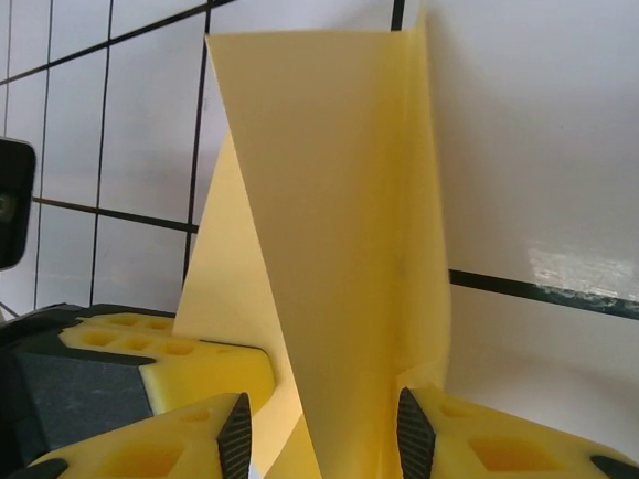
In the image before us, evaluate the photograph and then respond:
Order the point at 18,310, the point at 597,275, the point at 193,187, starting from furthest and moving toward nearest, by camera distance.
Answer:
the point at 18,310 > the point at 193,187 > the point at 597,275

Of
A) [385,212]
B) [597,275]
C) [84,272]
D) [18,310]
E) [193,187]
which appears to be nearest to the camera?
[597,275]

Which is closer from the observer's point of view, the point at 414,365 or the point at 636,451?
the point at 636,451

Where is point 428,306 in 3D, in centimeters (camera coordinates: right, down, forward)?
(3.1, 1.9, 12.2)

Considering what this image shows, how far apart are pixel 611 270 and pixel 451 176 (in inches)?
1.78

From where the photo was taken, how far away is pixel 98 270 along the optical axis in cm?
26.3

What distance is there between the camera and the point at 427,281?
0.12 meters

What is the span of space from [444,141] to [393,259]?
0.04 meters

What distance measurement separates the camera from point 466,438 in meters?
0.07

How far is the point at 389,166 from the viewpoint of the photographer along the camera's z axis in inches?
4.77

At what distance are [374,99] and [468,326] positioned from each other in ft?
0.22

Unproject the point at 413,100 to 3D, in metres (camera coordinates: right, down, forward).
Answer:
(0.027, -0.040, 0.127)

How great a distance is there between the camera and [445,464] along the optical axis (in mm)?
63

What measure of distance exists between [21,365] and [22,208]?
0.198 feet

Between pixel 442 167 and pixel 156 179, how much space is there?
154mm

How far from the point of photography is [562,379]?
103 millimetres

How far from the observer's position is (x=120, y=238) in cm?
24.6

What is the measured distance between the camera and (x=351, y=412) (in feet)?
0.34

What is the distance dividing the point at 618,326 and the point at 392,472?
0.07 metres

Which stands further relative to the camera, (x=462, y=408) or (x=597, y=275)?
(x=597, y=275)

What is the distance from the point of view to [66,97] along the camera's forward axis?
29.9 centimetres

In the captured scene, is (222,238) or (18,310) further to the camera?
(18,310)

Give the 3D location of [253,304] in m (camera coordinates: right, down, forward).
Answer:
(-0.021, 0.020, 0.137)
